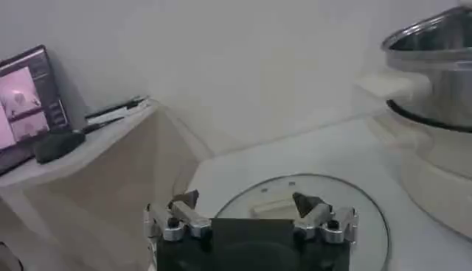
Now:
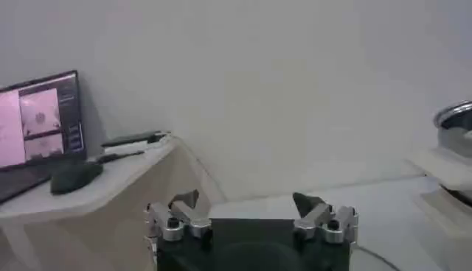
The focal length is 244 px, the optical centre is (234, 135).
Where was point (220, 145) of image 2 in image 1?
[199, 102]
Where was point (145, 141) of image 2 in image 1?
[125, 107]
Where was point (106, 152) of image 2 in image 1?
[89, 122]
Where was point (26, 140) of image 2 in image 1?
[11, 121]
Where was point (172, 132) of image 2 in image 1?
[151, 95]
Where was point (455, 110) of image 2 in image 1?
[404, 33]
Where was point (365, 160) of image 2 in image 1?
[339, 99]
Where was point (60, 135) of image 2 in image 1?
[42, 112]
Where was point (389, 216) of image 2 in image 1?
[359, 147]
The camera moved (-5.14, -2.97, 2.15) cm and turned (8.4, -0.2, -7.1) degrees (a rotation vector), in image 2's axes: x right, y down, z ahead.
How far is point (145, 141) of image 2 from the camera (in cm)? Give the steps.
Match in image 1: (125, 107)
Lens distortion: small
With the camera's turn undone = (125, 107) rotated by (-8.4, 0.2, 7.1) degrees = (129, 130)
Disparity in x = 129 − 145 = -16 px
Pixels from centre = 129 − 234 = -105 px
Depth = (focal length × move right − pixels from centre × move ahead) / disparity = (244 × (-5.14) − (-105) × 2.15) / (-16) = (-1254.16 − (-225.75)) / (-16) = -1028.41 / (-16) = 64.3 cm
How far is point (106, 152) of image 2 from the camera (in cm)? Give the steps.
Match in image 1: (89, 122)
Lens distortion: small
With the camera's turn undone = (89, 122) rotated by (-8.4, 0.2, 7.1) degrees = (91, 140)
Disparity in x = 91 − 106 = -15 px
Pixels from centre = 91 − 234 = -143 px
Depth = (focal length × move right − pixels from centre × move ahead) / disparity = (244 × (-5.14) − (-143) × 2.15) / (-15) = (-1254.16 − (-307.45)) / (-15) = -946.71 / (-15) = 63.1 cm
